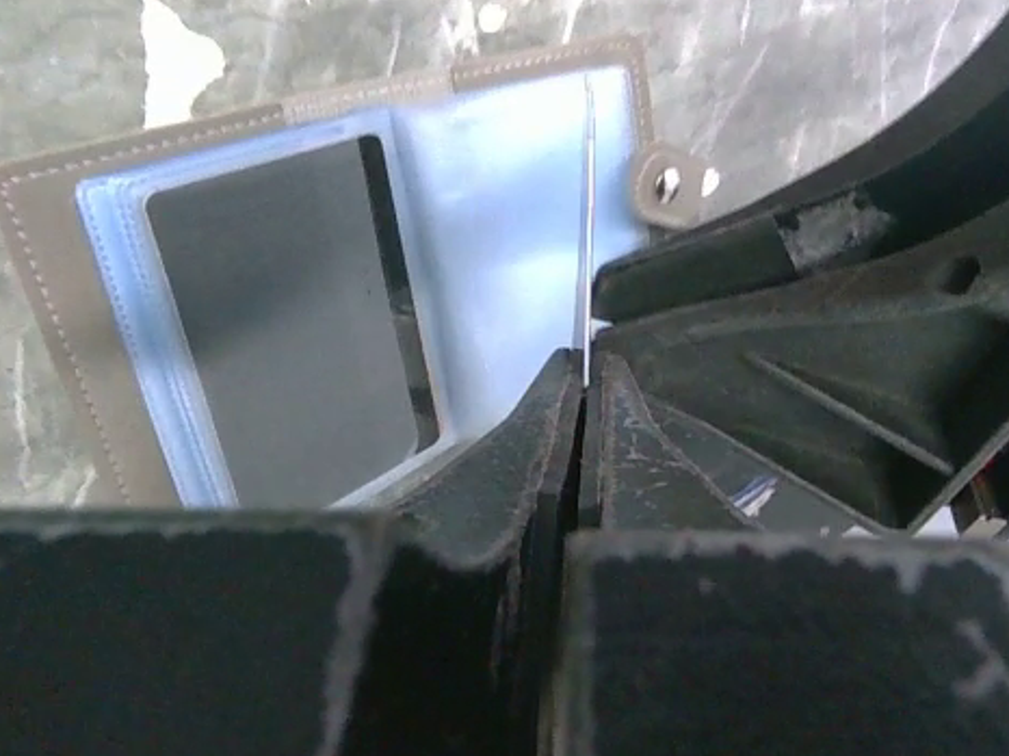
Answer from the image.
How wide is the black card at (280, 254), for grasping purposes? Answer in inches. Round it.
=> 2 in
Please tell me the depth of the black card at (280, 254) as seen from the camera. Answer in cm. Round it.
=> 19 cm
